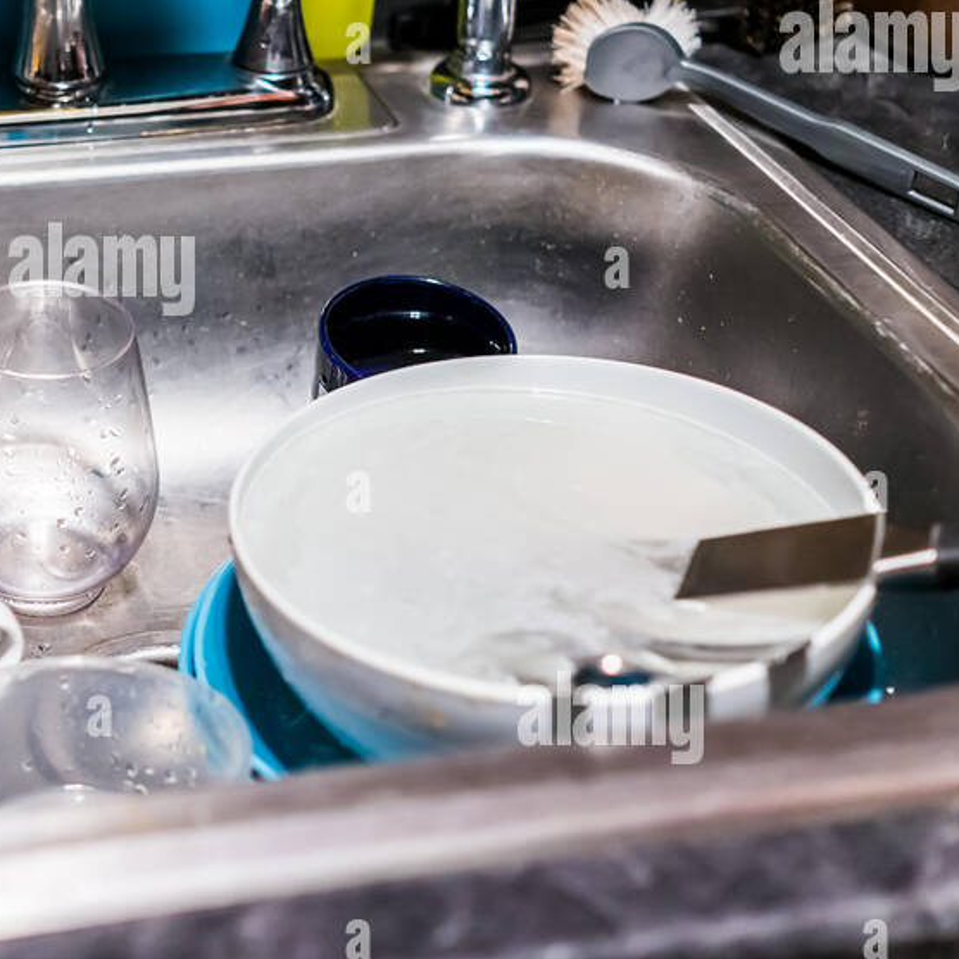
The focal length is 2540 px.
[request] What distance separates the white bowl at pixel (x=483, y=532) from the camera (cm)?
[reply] 90.8 cm.
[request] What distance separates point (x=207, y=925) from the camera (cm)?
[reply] 73.4 cm.
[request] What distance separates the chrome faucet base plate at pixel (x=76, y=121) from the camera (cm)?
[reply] 114.3 cm.
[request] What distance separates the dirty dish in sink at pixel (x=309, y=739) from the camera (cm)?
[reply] 88.6 cm.
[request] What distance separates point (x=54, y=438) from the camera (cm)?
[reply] 103.2 cm.
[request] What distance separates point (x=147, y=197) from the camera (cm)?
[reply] 113.5 cm.
